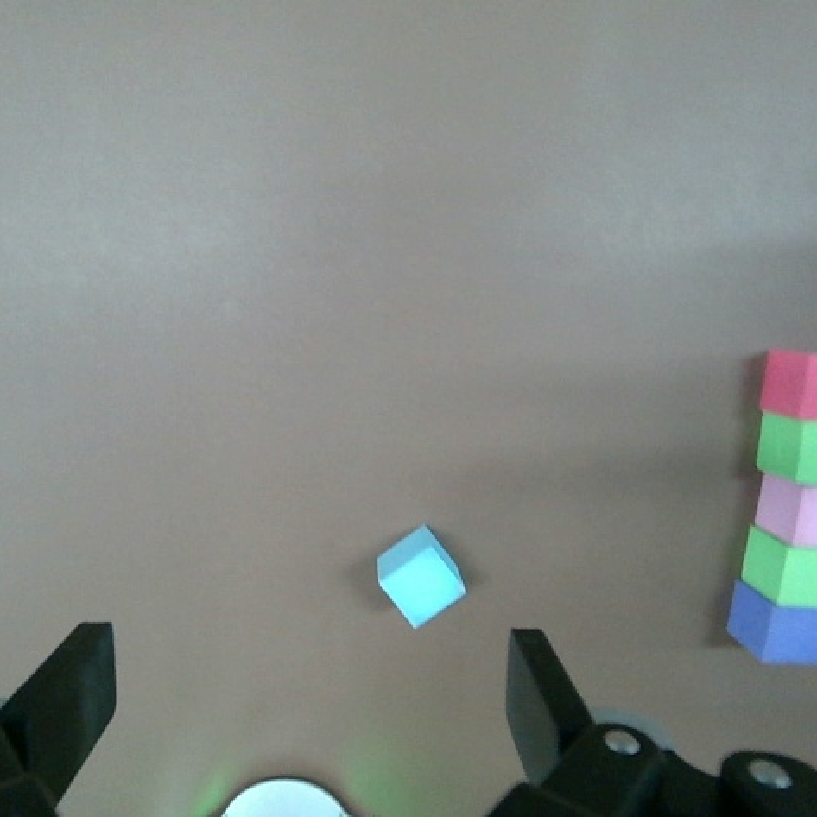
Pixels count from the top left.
Width-wise, the light blue block at x=418, y=576 comes in at 67 mm.
Relative to the camera, the light blue block at x=418, y=576 sits at a depth of 619 mm.
From the lens, the column at x=810, y=512 is about 621 mm away.
